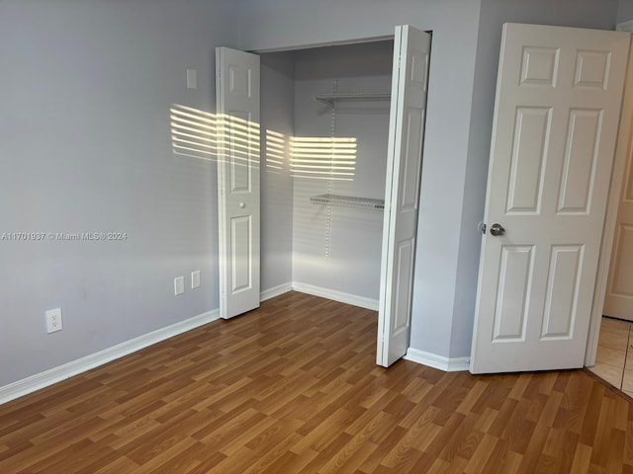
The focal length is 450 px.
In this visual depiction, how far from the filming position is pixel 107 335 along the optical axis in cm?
286

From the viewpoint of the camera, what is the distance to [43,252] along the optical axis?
2465 mm

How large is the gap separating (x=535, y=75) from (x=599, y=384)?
1.89 metres

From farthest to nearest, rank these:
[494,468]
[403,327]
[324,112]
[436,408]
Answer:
[324,112] → [403,327] → [436,408] → [494,468]

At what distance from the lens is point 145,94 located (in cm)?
287

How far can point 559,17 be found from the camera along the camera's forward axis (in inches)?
102

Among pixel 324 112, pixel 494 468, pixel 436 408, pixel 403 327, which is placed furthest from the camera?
pixel 324 112

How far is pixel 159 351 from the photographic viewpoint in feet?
10.0

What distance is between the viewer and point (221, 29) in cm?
333

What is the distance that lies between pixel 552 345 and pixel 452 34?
200 cm

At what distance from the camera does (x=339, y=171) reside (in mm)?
3994

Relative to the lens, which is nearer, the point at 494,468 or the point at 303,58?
the point at 494,468

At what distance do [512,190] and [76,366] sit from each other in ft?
9.11

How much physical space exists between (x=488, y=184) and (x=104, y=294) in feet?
7.90

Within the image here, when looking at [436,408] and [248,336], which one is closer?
[436,408]

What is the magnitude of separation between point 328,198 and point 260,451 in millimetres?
2337

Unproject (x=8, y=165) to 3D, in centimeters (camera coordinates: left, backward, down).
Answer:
(154, -226, -36)

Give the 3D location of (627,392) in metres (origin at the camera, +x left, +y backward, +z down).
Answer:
(-1.85, -2.69, 0.93)

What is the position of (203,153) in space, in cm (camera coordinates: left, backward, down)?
(83, -330, -61)

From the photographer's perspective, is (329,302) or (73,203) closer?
(73,203)

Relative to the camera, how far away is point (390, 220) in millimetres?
2699

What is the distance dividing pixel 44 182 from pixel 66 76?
0.59 m

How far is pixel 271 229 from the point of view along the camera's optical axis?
411 cm
